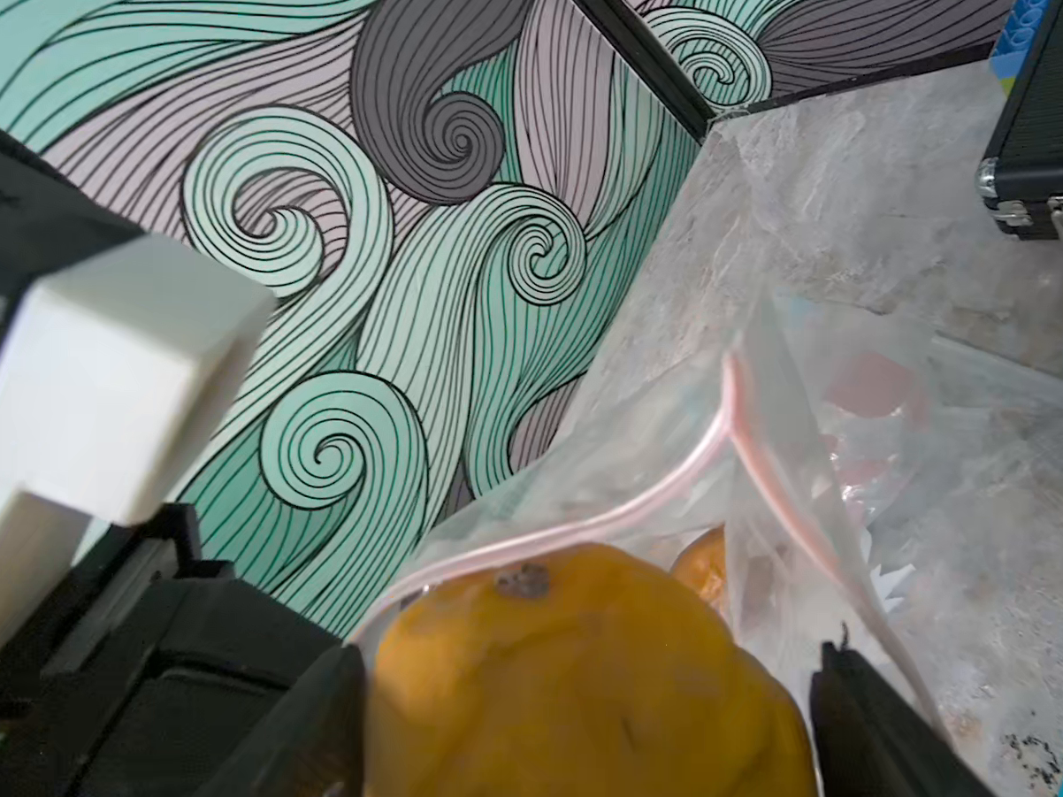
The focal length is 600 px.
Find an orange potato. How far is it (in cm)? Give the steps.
Location: (582, 720)
Edges: (365, 712), (799, 712)
Apparent span = 799 − 365 = 434 px
Actual span ≈ 5.8 cm
Depth = focal length × actual span ÷ apparent span = 600 × 5.8 ÷ 434 = 8.0 cm
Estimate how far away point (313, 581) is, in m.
0.607
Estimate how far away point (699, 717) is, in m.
0.075
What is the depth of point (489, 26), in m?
0.640
